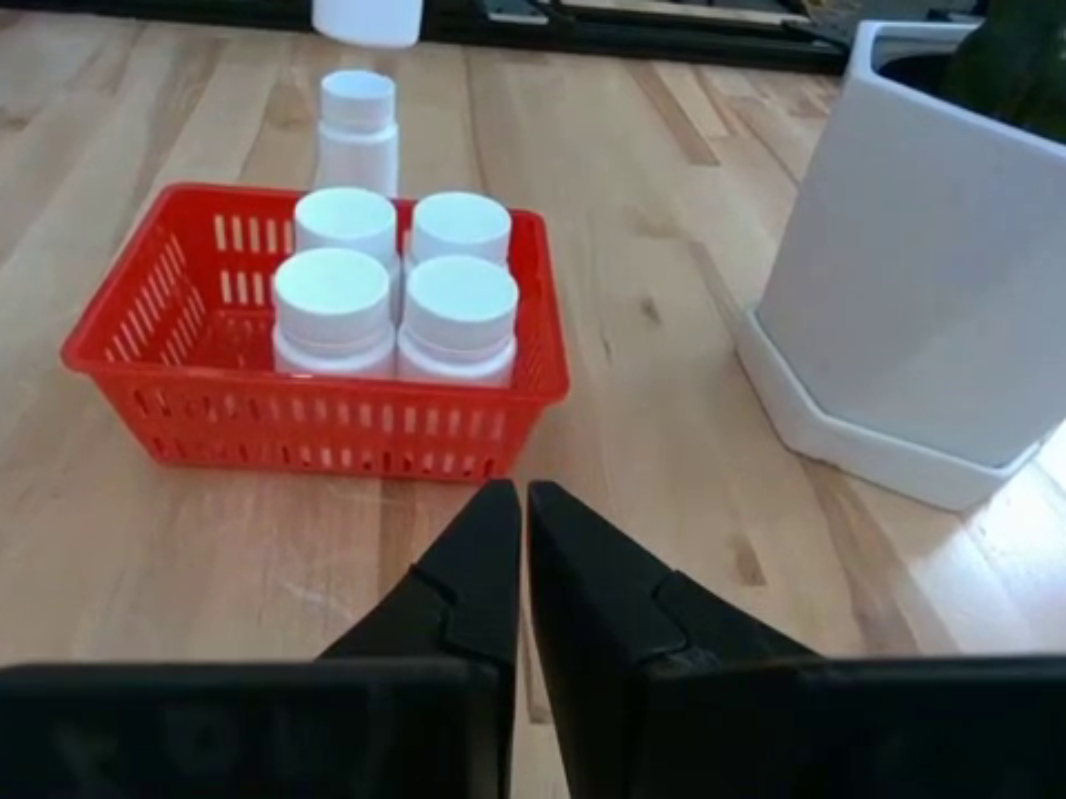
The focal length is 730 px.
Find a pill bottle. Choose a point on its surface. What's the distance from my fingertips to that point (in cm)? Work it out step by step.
Where the fingertips would meet: at (539, 522), depth ~ 10.9 cm
Pill bottle: at (332, 336), depth ~ 22.1 cm
Ahead = object depth - fingertip depth = 22.1 - 10.9 = 11.2 cm
Right of the fingertips ~ -5.2 cm
Down from the fingertips ~ -3.8 cm
Straight-line distance = sqrt(ahead**2 + right**2 + down**2) = sqrt(11.2**2 + (-5.2)**2 + (-3.8)**2) = 12.9 cm
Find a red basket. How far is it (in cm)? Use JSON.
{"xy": [169, 340], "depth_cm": 27.5}
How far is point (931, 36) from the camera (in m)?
0.266
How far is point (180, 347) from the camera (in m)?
0.285
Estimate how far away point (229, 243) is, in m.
0.298
